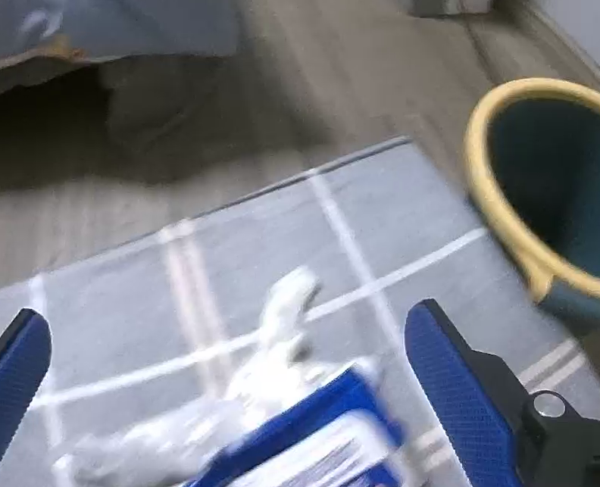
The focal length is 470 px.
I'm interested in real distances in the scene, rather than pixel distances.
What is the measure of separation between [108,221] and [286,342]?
0.45 meters

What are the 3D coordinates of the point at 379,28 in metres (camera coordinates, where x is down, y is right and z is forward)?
(-0.462, 0.187, 0.938)

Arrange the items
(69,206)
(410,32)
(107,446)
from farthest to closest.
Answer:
(410,32)
(69,206)
(107,446)

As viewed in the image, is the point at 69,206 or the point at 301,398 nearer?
the point at 301,398

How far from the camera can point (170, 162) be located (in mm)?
714

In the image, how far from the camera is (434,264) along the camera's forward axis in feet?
1.15

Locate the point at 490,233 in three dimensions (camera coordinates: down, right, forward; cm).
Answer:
(-0.4, 15.6, 36.1)

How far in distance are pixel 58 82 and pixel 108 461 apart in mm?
847

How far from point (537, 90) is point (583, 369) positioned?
0.922ft

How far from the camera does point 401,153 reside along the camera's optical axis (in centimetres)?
41.1

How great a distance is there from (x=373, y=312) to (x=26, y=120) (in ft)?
2.56

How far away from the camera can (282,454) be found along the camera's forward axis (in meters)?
0.22

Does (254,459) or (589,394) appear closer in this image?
(254,459)

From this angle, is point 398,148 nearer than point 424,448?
No

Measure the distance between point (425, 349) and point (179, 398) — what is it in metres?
0.23

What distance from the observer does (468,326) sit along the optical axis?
0.32 metres

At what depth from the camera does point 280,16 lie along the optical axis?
3.153 ft

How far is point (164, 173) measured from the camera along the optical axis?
0.70 metres

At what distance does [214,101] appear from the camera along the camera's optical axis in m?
0.80

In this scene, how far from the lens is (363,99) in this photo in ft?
2.64

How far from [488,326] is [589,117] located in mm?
288

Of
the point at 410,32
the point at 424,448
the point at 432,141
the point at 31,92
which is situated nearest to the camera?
the point at 424,448

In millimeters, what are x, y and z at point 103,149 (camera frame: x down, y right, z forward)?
(-155, -331, 729)
